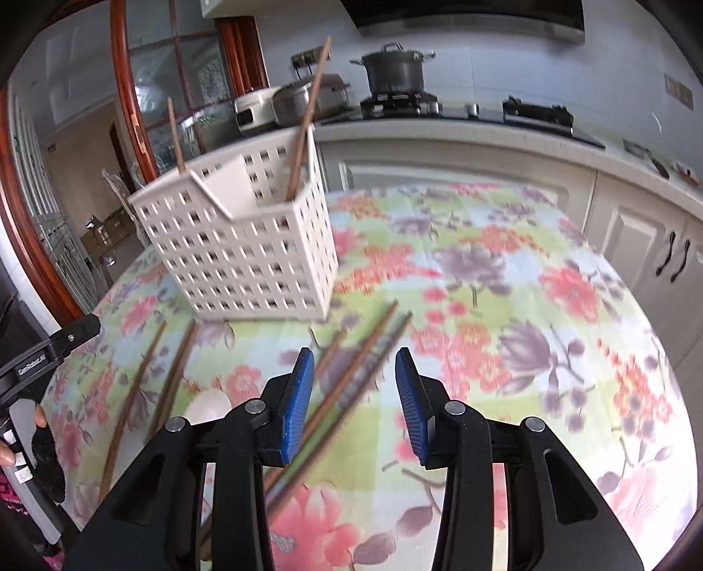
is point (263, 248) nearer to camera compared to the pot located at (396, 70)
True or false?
True
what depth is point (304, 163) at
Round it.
19 centimetres
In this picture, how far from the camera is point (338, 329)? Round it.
22 centimetres
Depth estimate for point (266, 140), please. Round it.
20 centimetres
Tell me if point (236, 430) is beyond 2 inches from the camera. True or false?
True
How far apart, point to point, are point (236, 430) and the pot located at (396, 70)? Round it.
94 centimetres
